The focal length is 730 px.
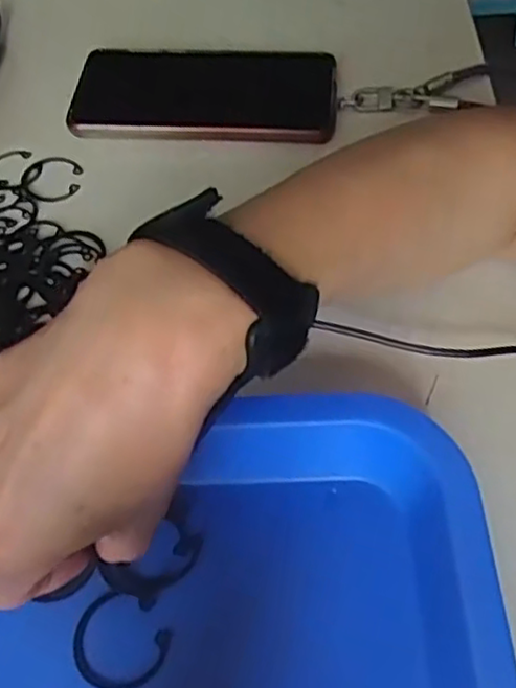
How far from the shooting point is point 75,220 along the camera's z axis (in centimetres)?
41.3

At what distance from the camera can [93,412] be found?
0.213 m

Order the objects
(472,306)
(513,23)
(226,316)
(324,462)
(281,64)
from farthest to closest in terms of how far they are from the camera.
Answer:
(513,23) > (281,64) > (472,306) > (324,462) > (226,316)

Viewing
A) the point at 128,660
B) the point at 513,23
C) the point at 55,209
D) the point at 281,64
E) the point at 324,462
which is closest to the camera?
the point at 128,660

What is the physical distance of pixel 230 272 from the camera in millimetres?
228

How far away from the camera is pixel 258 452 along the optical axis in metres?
0.311

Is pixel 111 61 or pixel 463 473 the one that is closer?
pixel 463 473

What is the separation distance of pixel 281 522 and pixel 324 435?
0.042 m

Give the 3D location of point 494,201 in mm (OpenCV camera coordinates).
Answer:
(104, -63, 318)

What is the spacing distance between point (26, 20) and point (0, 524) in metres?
0.437

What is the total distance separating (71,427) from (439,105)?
1.067 ft

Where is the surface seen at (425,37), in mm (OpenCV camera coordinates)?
(115, -211, 493)

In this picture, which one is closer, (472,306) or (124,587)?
(124,587)

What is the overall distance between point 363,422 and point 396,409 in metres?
0.014

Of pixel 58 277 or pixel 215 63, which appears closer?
pixel 58 277

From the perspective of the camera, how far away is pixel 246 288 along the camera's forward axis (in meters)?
0.227

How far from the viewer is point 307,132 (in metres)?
0.430

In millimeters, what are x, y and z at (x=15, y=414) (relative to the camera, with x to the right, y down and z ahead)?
(-73, 21, 222)

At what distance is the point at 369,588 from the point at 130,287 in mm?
165

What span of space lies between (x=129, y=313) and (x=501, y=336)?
212mm

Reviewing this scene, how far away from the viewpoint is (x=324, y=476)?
315 mm

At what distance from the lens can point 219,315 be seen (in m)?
0.218

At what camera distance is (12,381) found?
0.228m
